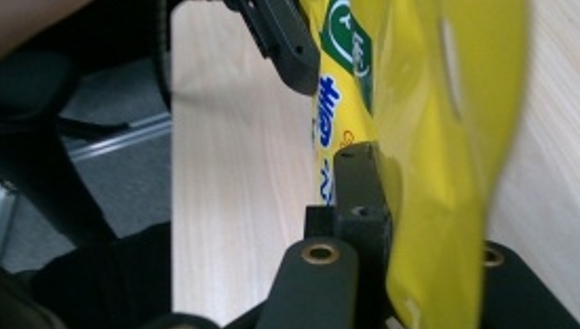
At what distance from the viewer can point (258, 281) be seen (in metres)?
0.301

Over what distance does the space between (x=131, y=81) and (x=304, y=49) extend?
56.03 inches

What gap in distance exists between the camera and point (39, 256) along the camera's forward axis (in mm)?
1241

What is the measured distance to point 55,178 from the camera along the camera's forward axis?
54.1 centimetres

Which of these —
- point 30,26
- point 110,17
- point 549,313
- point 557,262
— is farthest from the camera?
point 110,17

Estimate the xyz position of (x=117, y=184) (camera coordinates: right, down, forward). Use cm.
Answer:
(-45.3, 5.2, 125.7)

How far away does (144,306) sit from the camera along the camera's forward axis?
1.394 feet

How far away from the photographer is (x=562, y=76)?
1.041 ft

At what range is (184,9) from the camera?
0.518 meters

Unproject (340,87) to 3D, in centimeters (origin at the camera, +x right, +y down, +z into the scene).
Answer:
(1.6, -2.4, 13.8)

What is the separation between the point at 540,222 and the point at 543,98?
0.328ft

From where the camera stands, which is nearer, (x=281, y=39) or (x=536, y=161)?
(x=281, y=39)

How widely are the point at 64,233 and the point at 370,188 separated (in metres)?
0.618

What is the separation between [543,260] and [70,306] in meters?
0.393

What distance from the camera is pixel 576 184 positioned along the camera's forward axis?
271mm

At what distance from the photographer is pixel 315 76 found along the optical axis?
0.166 meters

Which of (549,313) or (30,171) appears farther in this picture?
(30,171)
